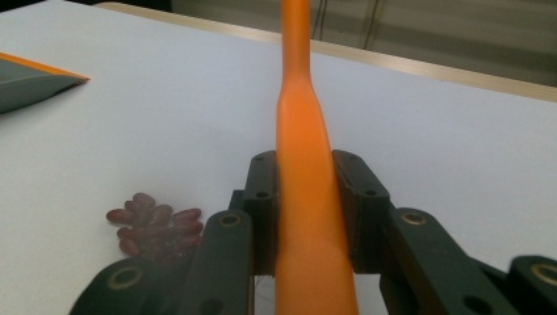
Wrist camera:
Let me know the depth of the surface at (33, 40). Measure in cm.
34 cm

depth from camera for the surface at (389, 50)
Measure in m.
1.34 m

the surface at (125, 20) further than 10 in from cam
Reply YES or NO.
YES

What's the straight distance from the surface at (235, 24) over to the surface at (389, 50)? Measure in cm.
78 cm

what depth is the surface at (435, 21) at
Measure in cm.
121 cm

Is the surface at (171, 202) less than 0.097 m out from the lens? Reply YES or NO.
NO

